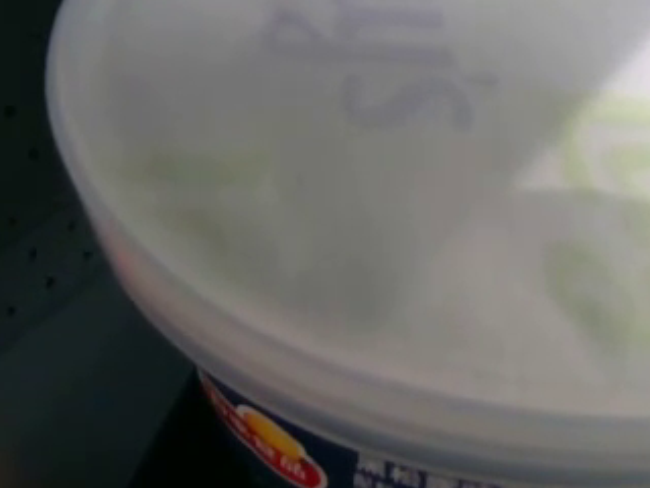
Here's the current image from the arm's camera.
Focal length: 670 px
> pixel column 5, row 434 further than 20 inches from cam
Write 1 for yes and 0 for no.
0
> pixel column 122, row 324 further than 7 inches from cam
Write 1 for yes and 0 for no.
1
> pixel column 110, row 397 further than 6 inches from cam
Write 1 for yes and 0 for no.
1
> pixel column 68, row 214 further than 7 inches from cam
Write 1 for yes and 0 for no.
1
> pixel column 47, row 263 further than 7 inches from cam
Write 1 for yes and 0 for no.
1
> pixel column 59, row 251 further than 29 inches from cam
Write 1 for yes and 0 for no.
0
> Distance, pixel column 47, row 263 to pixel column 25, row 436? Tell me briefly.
roughly 3.6 inches
